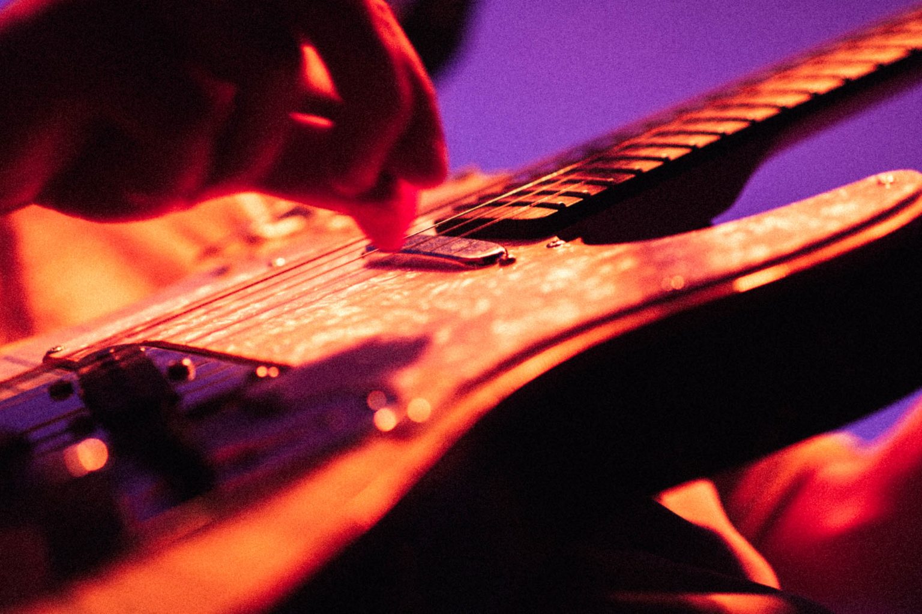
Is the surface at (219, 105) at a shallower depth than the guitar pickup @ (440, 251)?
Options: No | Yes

Yes

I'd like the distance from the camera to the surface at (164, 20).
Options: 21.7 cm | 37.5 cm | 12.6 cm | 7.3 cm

21.7 cm

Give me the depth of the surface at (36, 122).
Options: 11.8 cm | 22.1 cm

22.1 cm

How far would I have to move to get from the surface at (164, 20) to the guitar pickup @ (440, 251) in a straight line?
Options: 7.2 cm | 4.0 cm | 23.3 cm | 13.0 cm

13.0 cm

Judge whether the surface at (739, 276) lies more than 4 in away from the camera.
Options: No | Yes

Yes

